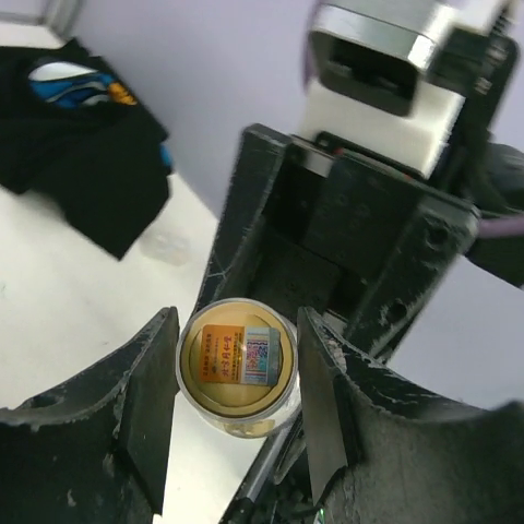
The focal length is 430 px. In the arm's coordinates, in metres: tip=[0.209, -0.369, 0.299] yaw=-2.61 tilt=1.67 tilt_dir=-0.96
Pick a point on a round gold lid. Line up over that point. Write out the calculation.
Round gold lid: pixel (236, 346)
Going straight down, the gripper lands at: (3, 520)
Error right in the picture ~ -0.005 m, ignoring height (the point only appears right of the landing spot because of the viewpoint)
Error up in the picture ~ -0.019 m, ignoring height (the point only appears above the landing spot because of the viewpoint)
Picture right, in the arm's axes = (cos(yaw), sin(yaw)) = (cos(-2.61), sin(-2.61)) = (-0.862, -0.507)
Picture up, in the arm's axes = (-sin(yaw), cos(yaw)) = (0.507, -0.862)
Move = error right * picture right + error up * picture up = -0.005 * (-0.862, -0.507) + (-0.019) * (0.507, -0.862) = (-0.005, 0.019) m
Target = tip + move = (0.209, -0.369) + (-0.005, 0.019) = (0.204, -0.350) m
Length of the move = sqrt((-0.005)**2 + 0.019**2) = 0.01965 m
Lined up already (within 0.02 m)? 0.01965 < 0.02, so yes
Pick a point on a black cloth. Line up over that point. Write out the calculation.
Black cloth: pixel (91, 157)
Going straight down, the gripper lands at: (3, 520)
Error right in the picture ~ -0.060 m, ignoring height (the point only appears right of the landing spot because of the viewpoint)
Error up in the picture ~ 0.350 m
Picture right, in the arm's axes = (cos(yaw), sin(yaw)) = (cos(-2.61), sin(-2.61)) = (-0.862, -0.507)
Picture up, in the arm's axes = (-sin(yaw), cos(yaw)) = (0.507, -0.862)
Move = error right * picture right + error up * picture up = -0.060 * (-0.862, -0.507) + 0.350 * (0.507, -0.862) = (0.229, -0.271) m
Target = tip + move = (0.209, -0.369) + (0.229, -0.271) = (0.438, -0.640) m
Length of the move = sqrt(0.229**2 + (-0.271)**2) = 0.355 m
Lined up already (within 0.02 m)? 0.355 >= 0.02, so no
